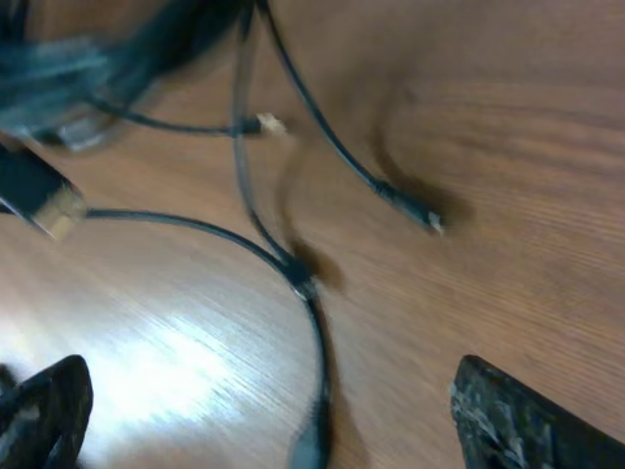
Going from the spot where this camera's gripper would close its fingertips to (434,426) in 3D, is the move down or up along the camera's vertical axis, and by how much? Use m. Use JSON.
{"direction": "down", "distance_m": 0.055}

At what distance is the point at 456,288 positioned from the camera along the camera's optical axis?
0.699 feet

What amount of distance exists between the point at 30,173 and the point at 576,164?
21.4 cm

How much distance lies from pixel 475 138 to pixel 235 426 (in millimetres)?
218

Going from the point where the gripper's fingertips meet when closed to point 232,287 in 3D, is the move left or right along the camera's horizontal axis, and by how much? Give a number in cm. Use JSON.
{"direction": "left", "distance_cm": 4.6}

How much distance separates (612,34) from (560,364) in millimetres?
149

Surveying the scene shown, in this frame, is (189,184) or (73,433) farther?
(189,184)

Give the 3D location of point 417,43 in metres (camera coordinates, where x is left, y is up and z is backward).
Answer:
(-0.062, 0.114, -0.258)

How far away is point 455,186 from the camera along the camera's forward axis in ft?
0.740

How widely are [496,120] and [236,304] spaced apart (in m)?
0.190

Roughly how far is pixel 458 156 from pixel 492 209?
1.33 inches

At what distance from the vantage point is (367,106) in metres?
0.267

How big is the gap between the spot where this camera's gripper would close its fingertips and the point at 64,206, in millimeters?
74

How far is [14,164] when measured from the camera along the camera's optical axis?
0.105 metres

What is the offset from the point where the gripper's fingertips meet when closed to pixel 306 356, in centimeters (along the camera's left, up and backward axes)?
(-0.6, -3.6, -15.3)

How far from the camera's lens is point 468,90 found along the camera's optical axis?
0.768 feet

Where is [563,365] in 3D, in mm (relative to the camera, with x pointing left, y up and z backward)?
(-102, -54, -184)

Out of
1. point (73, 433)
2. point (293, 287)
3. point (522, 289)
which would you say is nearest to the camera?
point (73, 433)

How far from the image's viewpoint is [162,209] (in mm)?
356

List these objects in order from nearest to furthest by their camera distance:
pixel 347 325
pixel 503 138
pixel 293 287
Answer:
pixel 503 138 < pixel 347 325 < pixel 293 287

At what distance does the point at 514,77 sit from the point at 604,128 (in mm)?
49

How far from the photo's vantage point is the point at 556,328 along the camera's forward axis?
188 millimetres

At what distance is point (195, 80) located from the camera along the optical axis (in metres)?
0.375

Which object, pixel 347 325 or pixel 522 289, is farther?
pixel 347 325

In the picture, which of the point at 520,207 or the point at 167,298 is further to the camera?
the point at 167,298

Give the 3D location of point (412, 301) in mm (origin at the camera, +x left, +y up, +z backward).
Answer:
(-50, -34, -223)

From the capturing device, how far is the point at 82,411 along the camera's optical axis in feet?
0.294
